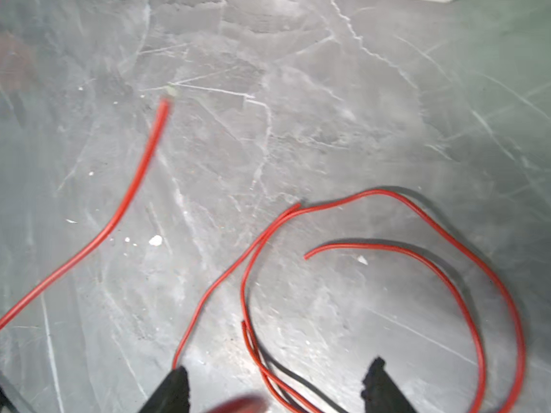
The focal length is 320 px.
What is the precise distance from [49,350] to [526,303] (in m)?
0.395

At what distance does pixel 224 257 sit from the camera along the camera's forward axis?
247 mm

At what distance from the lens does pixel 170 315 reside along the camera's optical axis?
26.0 centimetres

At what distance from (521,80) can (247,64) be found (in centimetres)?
18.6

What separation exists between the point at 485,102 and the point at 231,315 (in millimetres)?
205

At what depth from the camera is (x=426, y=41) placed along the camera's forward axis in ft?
0.680

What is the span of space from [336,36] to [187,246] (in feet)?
0.621

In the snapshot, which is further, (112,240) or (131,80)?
(131,80)

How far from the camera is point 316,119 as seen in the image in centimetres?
23.2

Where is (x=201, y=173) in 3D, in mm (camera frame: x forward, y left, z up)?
(270, 62, 27)

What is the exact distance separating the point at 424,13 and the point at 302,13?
0.291 feet

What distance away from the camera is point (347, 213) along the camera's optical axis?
0.695 feet

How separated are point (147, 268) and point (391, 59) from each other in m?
0.243

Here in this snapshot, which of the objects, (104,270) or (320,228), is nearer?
(320,228)

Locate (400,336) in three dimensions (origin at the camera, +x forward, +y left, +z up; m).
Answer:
(0.188, -0.071, -0.069)

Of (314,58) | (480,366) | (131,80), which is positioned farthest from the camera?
(131,80)

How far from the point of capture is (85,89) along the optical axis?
366 mm

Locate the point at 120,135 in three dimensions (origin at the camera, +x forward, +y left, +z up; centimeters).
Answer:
(32.5, 15.9, 6.8)

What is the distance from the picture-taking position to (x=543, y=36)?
180mm

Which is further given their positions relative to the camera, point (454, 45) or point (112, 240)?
point (112, 240)

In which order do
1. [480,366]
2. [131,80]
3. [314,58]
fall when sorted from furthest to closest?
[131,80]
[314,58]
[480,366]

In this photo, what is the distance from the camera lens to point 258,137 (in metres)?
0.251

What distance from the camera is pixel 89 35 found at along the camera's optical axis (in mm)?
381
